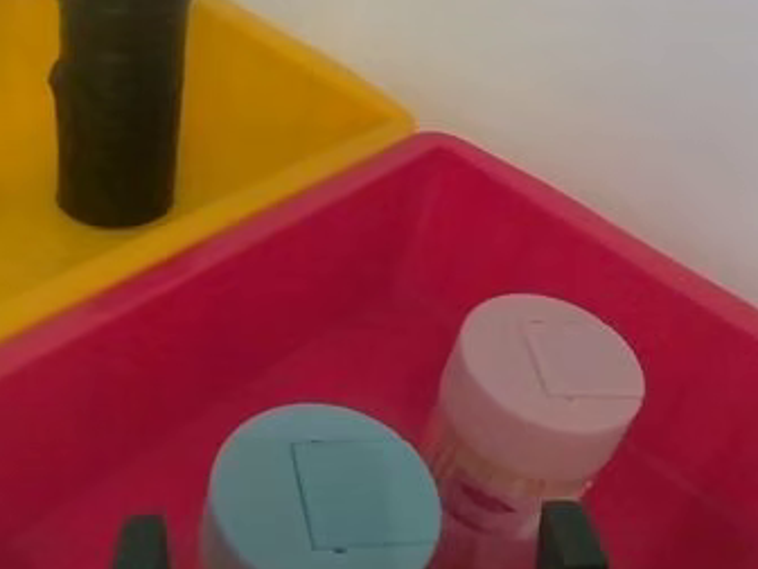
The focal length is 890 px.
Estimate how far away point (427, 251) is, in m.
0.337
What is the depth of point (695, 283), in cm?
28.5
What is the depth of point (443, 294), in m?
0.339
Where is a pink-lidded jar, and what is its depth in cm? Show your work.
Location: (533, 412)
Endpoints: (437, 404), (592, 482)
Size in the image = √((592 − 437)² + (482 − 404)²) = 174 px
Physical size ≈ 4.4 cm
Depth = focal length × physical size ÷ size in the image = 890 × 4.4 ÷ 174 = 22.5 cm
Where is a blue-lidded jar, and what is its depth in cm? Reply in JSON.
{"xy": [316, 549], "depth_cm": 17.2}
